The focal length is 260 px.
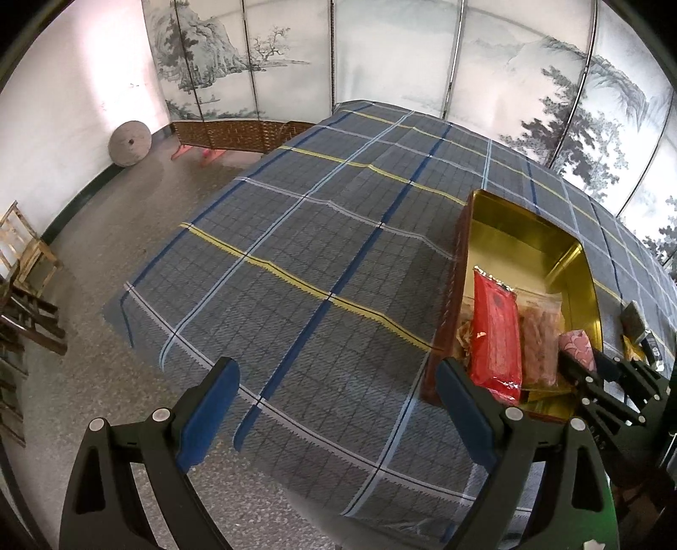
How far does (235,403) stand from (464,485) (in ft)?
0.622

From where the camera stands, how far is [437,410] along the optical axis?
6.93 inches

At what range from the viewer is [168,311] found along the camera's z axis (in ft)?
0.718

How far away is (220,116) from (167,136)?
141.4 cm

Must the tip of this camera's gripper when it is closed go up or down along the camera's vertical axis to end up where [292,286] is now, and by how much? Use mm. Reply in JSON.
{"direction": "up", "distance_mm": 36}

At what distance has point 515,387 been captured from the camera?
14.8cm

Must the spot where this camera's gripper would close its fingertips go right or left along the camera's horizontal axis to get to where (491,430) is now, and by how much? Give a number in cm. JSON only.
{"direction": "right", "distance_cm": 4.6}

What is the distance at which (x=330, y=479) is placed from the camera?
14.7 cm

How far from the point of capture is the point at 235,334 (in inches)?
8.28

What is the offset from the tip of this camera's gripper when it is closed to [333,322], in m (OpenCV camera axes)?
(-0.003, -0.006, 0.087)

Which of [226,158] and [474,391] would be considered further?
[226,158]

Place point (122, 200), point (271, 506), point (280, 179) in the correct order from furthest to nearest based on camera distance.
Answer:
point (122, 200) → point (271, 506) → point (280, 179)

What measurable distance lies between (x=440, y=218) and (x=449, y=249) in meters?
0.051

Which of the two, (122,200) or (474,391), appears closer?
(474,391)

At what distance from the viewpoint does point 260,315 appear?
0.724 ft

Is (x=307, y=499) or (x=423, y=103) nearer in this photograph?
(x=307, y=499)

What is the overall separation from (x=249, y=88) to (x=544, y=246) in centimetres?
149.5

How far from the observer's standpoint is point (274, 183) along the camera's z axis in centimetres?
33.0

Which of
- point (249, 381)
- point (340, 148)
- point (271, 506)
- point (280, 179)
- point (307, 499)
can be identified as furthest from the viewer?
point (271, 506)

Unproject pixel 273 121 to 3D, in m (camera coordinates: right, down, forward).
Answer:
(-0.356, -0.918, 1.199)

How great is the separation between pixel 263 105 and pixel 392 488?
156.6cm

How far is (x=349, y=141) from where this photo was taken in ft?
1.325

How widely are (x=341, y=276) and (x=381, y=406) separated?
12.3cm

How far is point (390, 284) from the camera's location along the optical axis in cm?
23.9

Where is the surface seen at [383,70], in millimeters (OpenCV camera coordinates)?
(188, -881, 772)

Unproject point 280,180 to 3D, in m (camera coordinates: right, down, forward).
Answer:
(-0.079, -0.148, 0.334)

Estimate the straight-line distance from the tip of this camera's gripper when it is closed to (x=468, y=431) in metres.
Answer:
0.076
